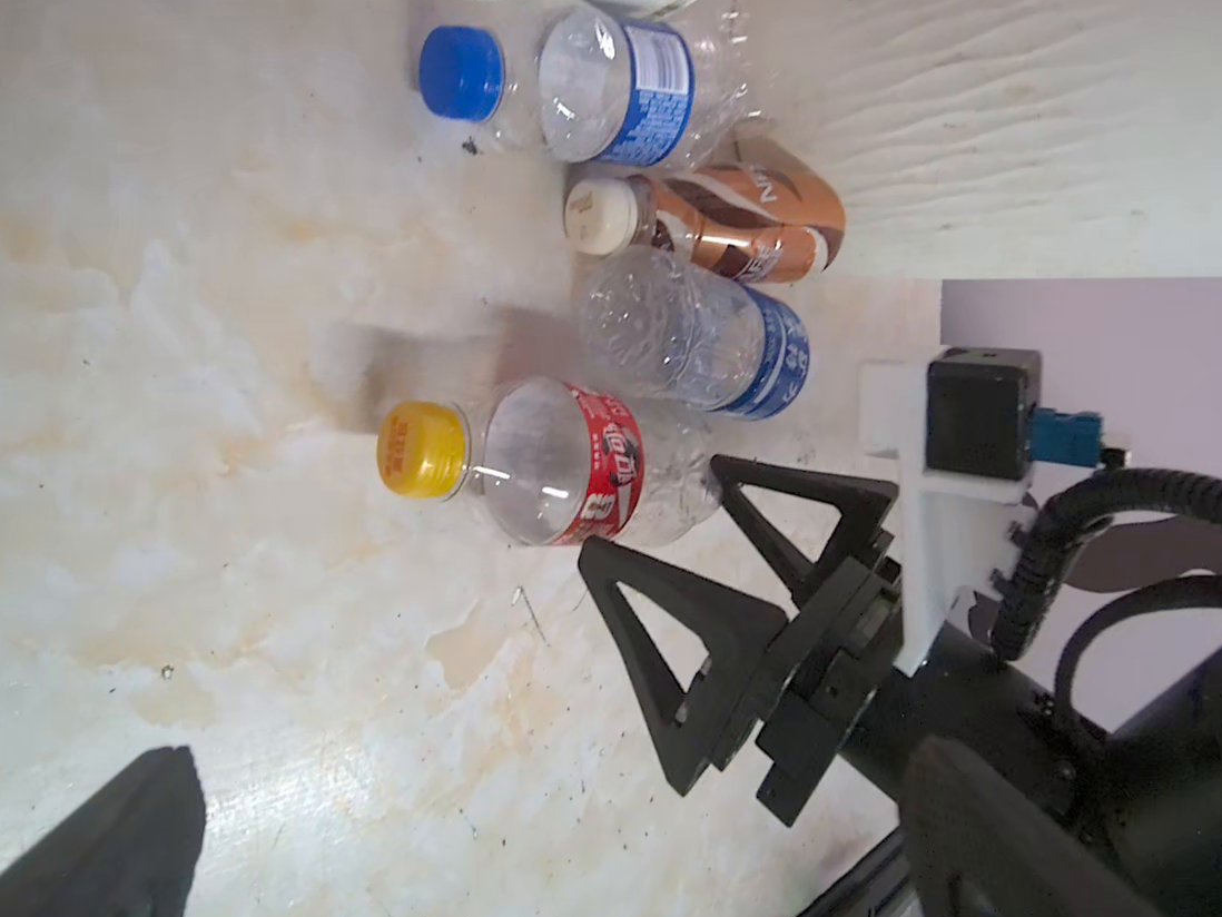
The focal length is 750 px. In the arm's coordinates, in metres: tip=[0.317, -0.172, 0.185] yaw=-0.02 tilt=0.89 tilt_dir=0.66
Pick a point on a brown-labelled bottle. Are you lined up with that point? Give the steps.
Brown-labelled bottle: pixel (738, 222)
Spot straight below the gripper: (124, 574)
Error right in the picture ≈ 0.250 m
Error up in the picture ≈ 0.128 m
Picture right, in the arm's axes = (cos(yaw), sin(yaw)) = (cos(-0.02), sin(-0.02)) = (1.000, -0.020)
Picture up, in the arm's axes = (-sin(yaw), cos(yaw)) = (0.020, 1.000)
Move = error right · picture right + error up · picture up = 0.250 · (1.000, -0.020) + 0.128 · (0.020, 1.000) = (0.253, 0.123) m
New position = tip + move = (0.317, -0.172) + (0.253, 0.123) = (0.570, -0.049) m
Length of the move = √(0.253² + 0.123²) = 0.281 m
Lined up (within 0.02 m)? 0.281 ≥ 0.02, so no
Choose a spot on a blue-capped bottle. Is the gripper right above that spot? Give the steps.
Blue-capped bottle: pixel (610, 90)
Spot straight below the gripper: (124, 574)
Error right in the picture ≈ 0.155 m
Error up in the picture ≈ 0.162 m
Picture right, in the arm's axes = (cos(yaw), sin(yaw)) = (cos(-0.02), sin(-0.02)) = (1.000, -0.020)
Picture up, in the arm's axes = (-sin(yaw), cos(yaw)) = (0.020, 1.000)
Move = error right · picture right + error up · picture up = 0.155 · (1.000, -0.020) + 0.162 · (0.020, 1.000) = (0.158, 0.159) m
New position = tip + move = (0.317, -0.172) + (0.158, 0.159) = (0.475, -0.013) m
Length of the move = √(0.158² + 0.159²) = 0.224 m
Lined up (within 0.02 m)? 0.224 ≥ 0.02, so no
